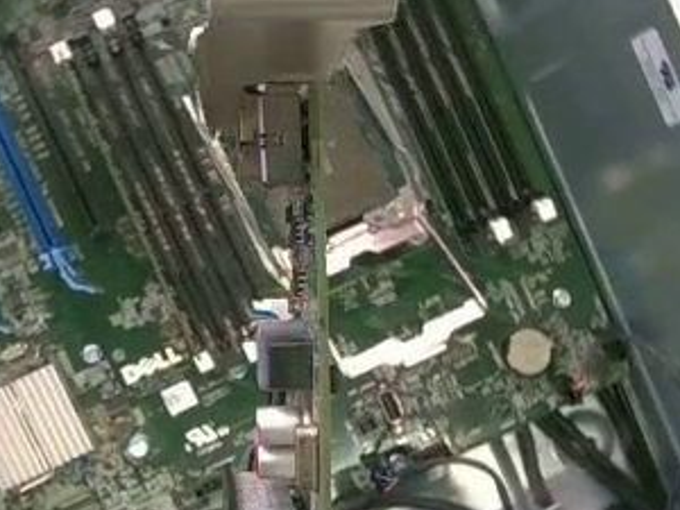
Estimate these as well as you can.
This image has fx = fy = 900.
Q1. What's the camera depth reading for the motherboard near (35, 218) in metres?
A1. The motherboard near (35, 218) sits 0.360 m from the camera.

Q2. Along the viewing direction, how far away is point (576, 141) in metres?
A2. Point (576, 141) sits 0.367 m from the camera.

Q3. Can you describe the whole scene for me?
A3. The view looks down into an open computer case with a green Dell circuit board inside. Long dark memory slots run diagonally on both sides, and another board is held edge-on in the middle of the view. A metal panel runs along the right side, and dark cables lie near the bottom.

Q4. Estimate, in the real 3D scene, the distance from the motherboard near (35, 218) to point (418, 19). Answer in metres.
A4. The distance of the motherboard near (35, 218) from point (418, 19) is about 0.182 m.

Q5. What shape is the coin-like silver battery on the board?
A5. It is round and flat, like a disc.

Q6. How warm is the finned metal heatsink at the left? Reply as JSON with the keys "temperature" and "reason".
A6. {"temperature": null, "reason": "The photo can't show how warm the heatsink is."}

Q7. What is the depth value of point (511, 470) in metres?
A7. The range from the camera to point (511, 470) is 0.409 m.

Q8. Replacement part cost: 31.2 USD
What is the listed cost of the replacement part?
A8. The replacement part costs 31.2 USD.

